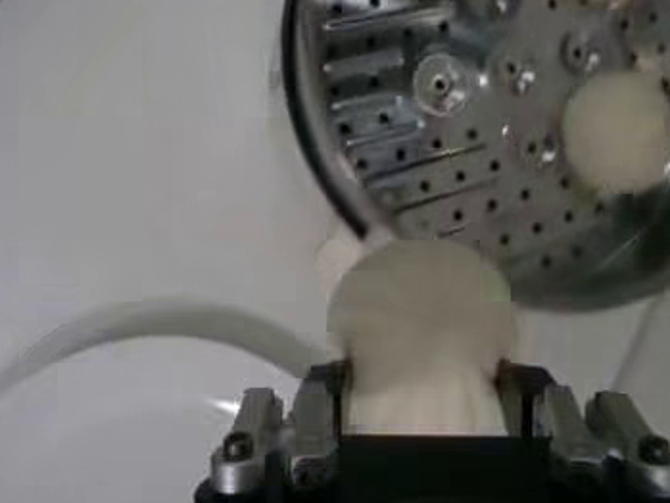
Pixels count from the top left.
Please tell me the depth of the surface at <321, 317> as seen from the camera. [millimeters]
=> 519
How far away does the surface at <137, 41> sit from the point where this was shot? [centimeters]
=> 48.7
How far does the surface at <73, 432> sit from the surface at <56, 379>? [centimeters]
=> 4.5
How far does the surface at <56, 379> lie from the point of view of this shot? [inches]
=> 18.2
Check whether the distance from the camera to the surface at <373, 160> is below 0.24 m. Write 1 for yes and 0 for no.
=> 0
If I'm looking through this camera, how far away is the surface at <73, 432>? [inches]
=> 18.8
